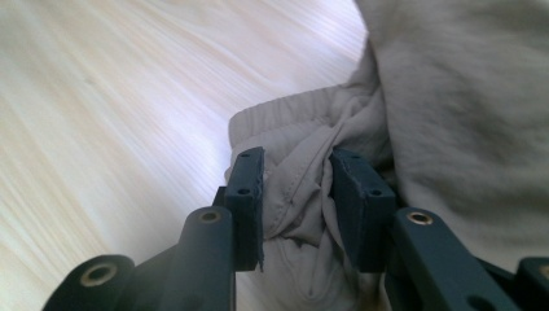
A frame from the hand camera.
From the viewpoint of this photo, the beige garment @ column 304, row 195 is 9.8 cm away.
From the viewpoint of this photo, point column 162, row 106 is 16.6 cm away.
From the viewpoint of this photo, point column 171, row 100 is 16.9 cm away.
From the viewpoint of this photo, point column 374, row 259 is 7.5 cm away.
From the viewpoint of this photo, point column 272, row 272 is 10.1 cm away.
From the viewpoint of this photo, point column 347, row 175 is 8.5 cm away.
